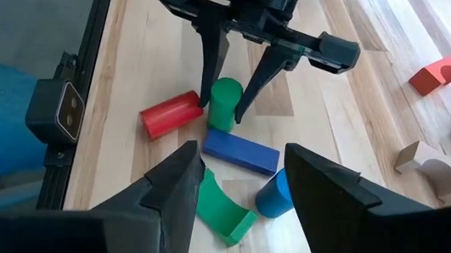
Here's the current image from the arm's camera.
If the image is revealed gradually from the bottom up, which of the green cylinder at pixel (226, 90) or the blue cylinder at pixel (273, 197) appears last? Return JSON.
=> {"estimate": "the green cylinder"}
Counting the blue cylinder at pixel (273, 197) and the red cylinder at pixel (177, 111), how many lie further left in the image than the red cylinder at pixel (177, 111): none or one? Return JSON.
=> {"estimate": "none"}
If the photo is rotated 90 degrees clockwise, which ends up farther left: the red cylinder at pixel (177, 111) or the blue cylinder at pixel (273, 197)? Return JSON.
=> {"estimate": "the blue cylinder"}
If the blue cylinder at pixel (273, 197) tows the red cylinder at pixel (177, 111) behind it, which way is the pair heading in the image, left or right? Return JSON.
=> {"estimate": "right"}
